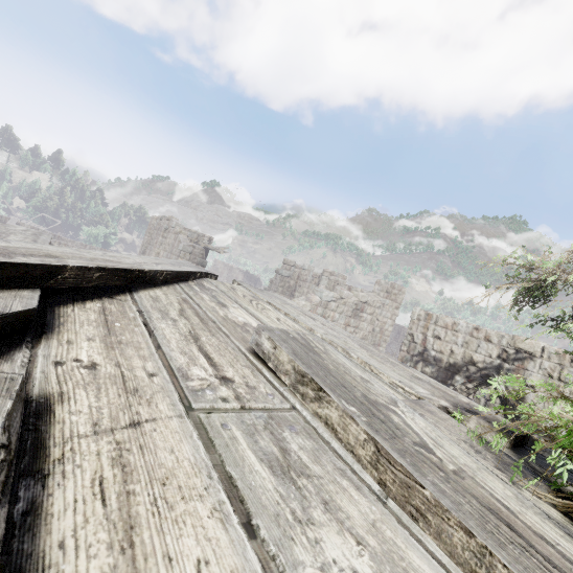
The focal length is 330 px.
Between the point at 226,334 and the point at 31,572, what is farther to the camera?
the point at 226,334

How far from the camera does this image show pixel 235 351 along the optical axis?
2.25 meters

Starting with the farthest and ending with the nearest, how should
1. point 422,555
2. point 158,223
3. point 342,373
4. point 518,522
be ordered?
point 158,223
point 342,373
point 518,522
point 422,555

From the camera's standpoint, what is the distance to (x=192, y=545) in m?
0.86

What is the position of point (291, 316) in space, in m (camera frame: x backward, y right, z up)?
(-3.86, 0.04, -0.35)

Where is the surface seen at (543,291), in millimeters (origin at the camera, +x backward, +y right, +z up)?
(-6974, 5117, -104)

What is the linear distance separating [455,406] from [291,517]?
6.28 feet

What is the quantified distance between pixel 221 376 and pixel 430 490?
1.07 meters

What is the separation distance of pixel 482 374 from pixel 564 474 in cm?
1000

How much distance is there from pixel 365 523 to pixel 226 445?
1.76 ft

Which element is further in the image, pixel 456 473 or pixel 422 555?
pixel 456 473

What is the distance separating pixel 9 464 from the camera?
0.75 metres

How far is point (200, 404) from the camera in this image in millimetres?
1487

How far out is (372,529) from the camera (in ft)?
3.75

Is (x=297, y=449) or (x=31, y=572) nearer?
(x=31, y=572)

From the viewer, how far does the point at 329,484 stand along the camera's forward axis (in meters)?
1.28

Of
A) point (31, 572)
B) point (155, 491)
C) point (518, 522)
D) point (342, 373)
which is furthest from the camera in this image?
point (342, 373)

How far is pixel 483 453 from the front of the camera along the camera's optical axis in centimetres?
186

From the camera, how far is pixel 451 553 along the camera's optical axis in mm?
1144

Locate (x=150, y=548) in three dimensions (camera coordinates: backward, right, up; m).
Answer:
(-0.81, -0.33, -0.63)

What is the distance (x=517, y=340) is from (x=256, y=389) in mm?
10337

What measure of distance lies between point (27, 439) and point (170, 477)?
437 millimetres

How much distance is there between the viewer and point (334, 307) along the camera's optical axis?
17394 millimetres
